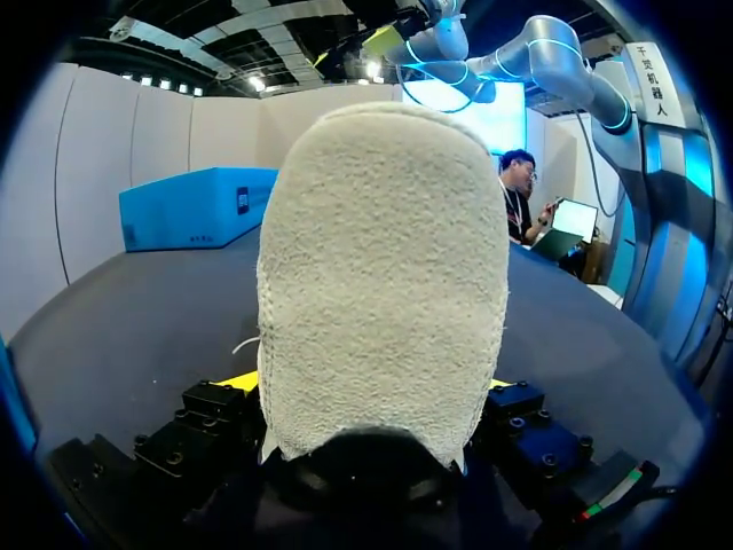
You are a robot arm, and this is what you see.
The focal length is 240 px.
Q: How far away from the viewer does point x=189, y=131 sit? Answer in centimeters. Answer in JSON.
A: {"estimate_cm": 157.4}
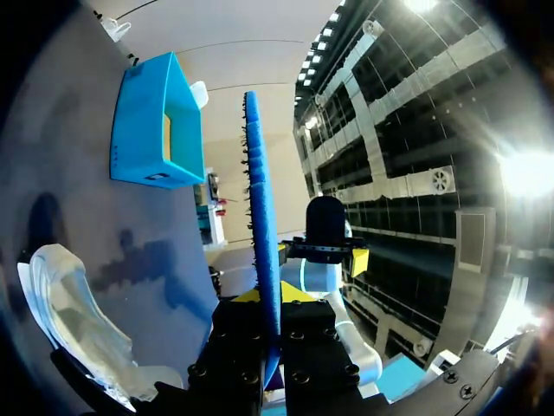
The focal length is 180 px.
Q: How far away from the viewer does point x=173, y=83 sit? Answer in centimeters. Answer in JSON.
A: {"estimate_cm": 38.1}
